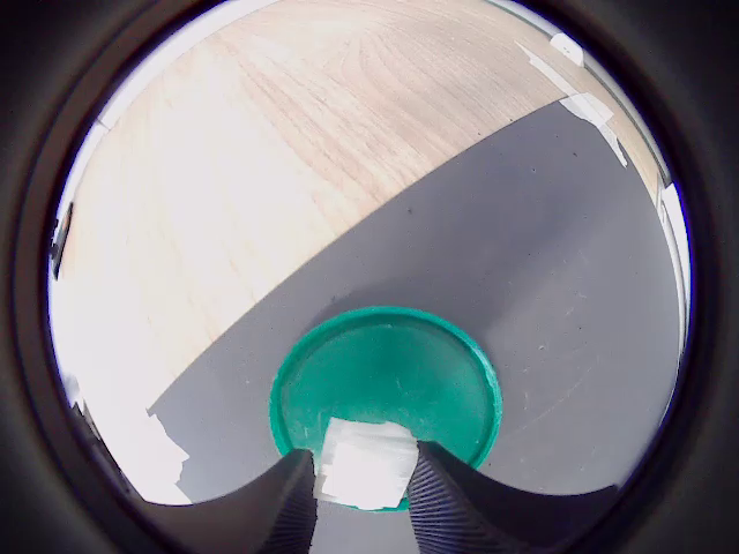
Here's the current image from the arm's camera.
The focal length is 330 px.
The distance between the camera and the green lid at (387, 380) comes out to 4.4 inches.
In the real scene, pixel (288, 75) and the green lid at (387, 380) are separated by 6.4 inches, point to point.
From the look of it, pixel (471, 242) is 4.7 inches from the camera.
Straight-line distance, pixel (410, 207) to pixel (471, 242): 1.1 inches.
In this image, the depth of pixel (385, 35) is roughly 5.5 inches.
The distance from pixel (206, 154) to pixel (245, 305) is 3.3 inches.
